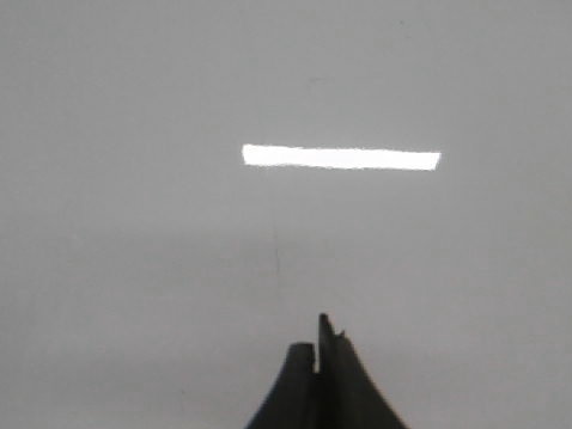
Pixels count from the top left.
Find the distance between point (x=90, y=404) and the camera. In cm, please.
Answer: 32.1
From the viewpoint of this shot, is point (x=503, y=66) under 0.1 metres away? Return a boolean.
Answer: false
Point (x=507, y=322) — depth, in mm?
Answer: 313
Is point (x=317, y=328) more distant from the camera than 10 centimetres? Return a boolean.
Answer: true
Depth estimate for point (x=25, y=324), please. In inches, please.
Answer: 12.6
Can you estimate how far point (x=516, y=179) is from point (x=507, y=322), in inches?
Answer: 3.0
